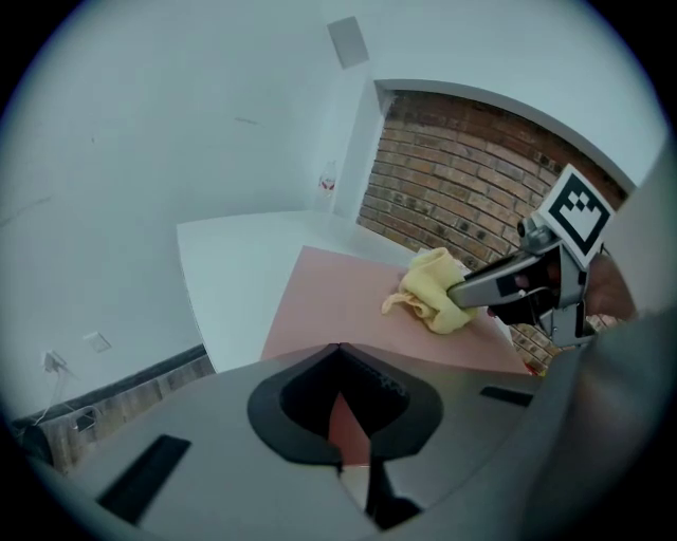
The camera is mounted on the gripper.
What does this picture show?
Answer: A wide-angle view shows a gripper on the right holding a crumpled yellow cloth over a pink surface on a white table, with part of another gripper in the foreground.
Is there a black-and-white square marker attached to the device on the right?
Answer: Yes, there is.
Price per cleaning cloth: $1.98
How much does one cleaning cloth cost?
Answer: One cleaning cloth costs $1.98.
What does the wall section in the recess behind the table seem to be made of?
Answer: It seems to be made of bricks.
Please estimate how far the cloth @ <434, 291> lies from the sheet @ <339, 297>. Report lengths in centimeters.
Answer: They're about 10.3 centimetres apart.
